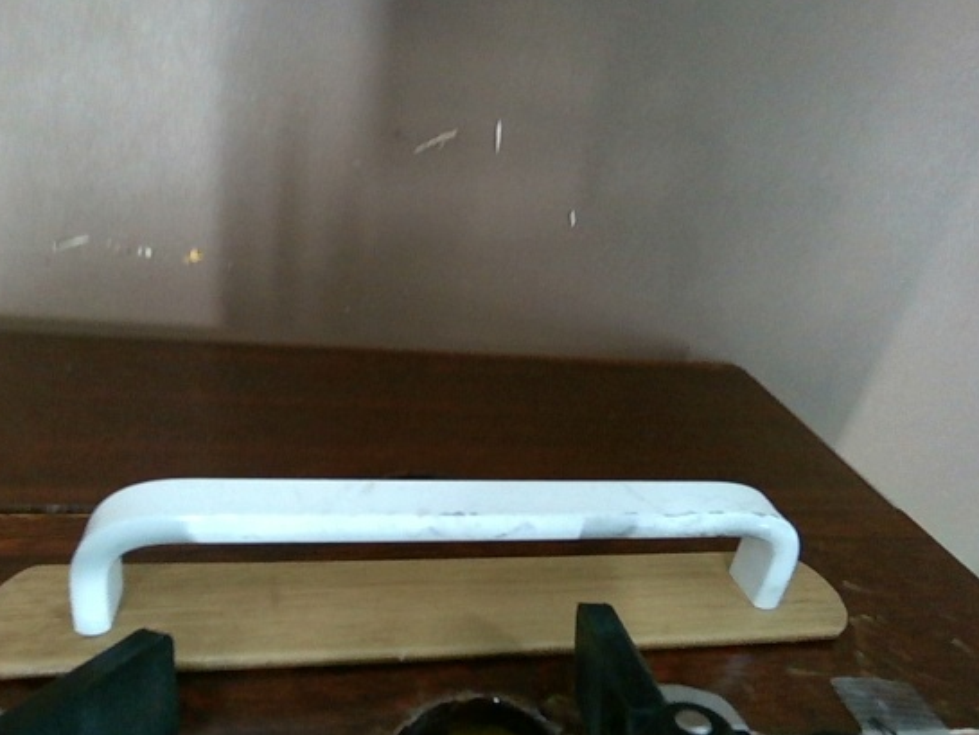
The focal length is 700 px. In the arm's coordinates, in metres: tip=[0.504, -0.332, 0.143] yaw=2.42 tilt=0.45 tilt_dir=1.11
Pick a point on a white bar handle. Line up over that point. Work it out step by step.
White bar handle: pixel (430, 513)
Going straight down, the gripper lands at: (371, 619)
Gap right in the picture ≈ 0.014 m
Gap up in the picture ≈ 0.035 m
Picture right, in the arm's axes = (cos(yaw), sin(yaw)) = (cos(2.42), sin(2.42)) = (-0.751, 0.661)
Picture up, in the arm's axes = (-sin(yaw), cos(yaw)) = (-0.661, -0.751)
Move = gap right · picture right + gap up · picture up = 0.014 · (-0.751, 0.661) + 0.035 · (-0.661, -0.751) = (-0.034, -0.017) m
Goal = tip + move = (0.504, -0.332) + (-0.034, -0.017) = (0.470, -0.349) m
Length of the move = √((-0.034)² + (-0.017)²) = 0.038 m
Lined up already (within 0.02 m)? 0.038 ≥ 0.02, so no
